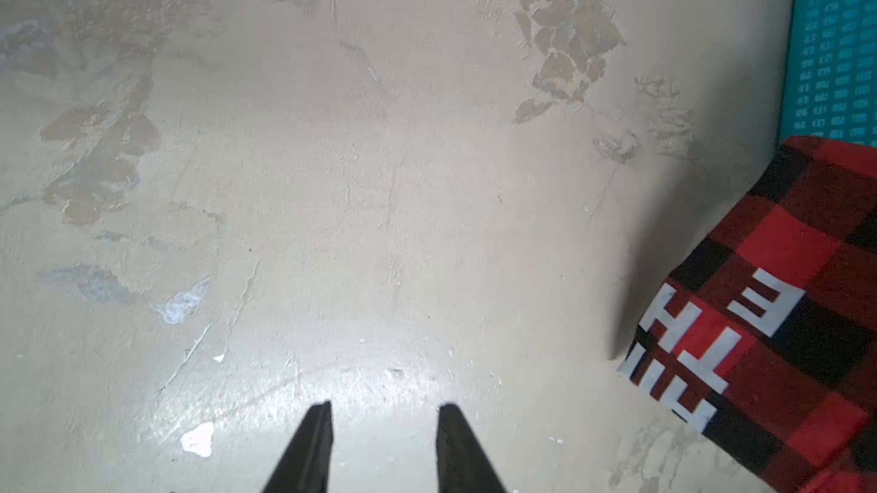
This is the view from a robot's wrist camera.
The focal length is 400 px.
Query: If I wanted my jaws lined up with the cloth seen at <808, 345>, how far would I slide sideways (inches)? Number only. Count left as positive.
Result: -10
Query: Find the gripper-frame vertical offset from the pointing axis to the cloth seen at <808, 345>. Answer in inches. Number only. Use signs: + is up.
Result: -4
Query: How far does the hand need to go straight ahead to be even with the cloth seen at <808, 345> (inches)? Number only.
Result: 5
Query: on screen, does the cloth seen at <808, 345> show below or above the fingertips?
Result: above
